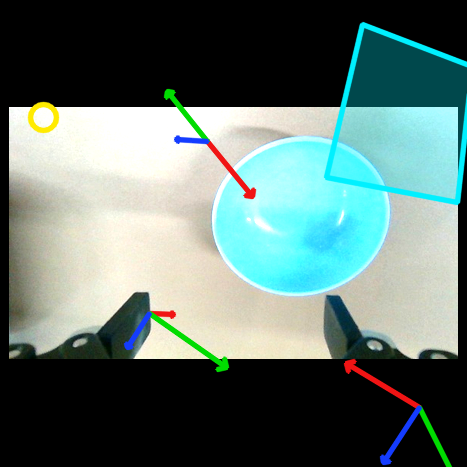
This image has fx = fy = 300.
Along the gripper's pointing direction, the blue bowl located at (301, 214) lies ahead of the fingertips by 11.8 cm.
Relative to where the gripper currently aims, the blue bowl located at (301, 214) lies 5.3 cm right and 3.8 cm up.
